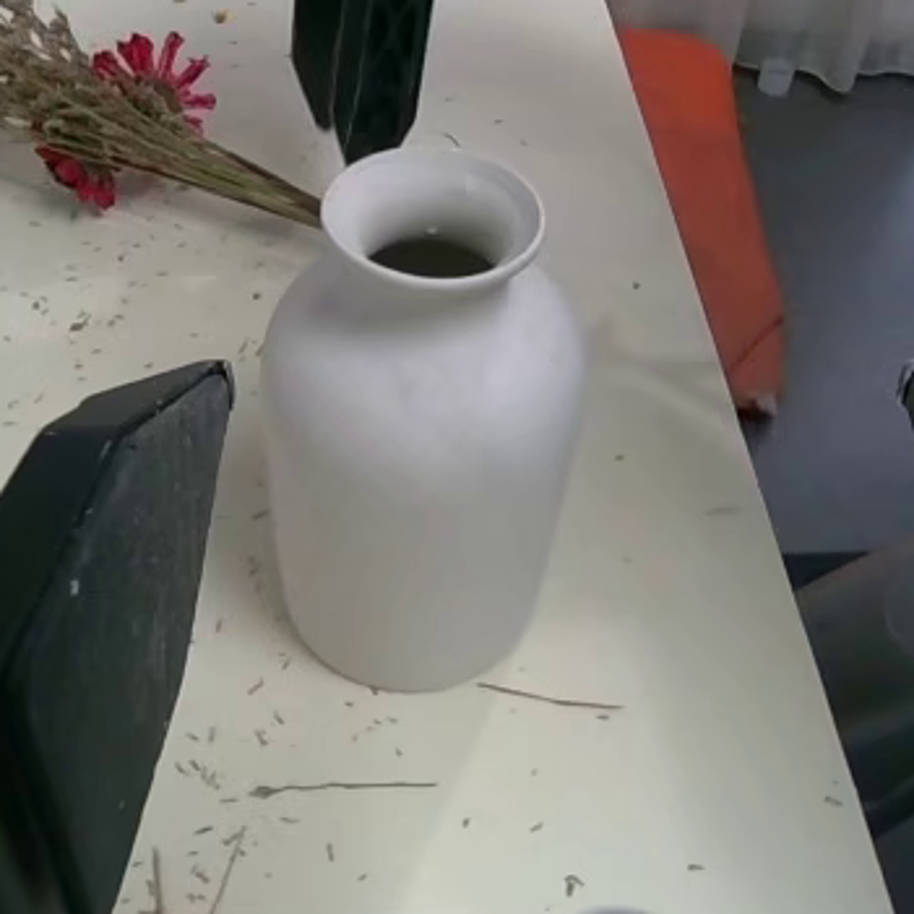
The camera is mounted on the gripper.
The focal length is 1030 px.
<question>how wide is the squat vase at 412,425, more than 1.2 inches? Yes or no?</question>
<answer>yes</answer>
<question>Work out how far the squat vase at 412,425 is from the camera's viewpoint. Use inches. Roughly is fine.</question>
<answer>8 inches from the camera.</answer>
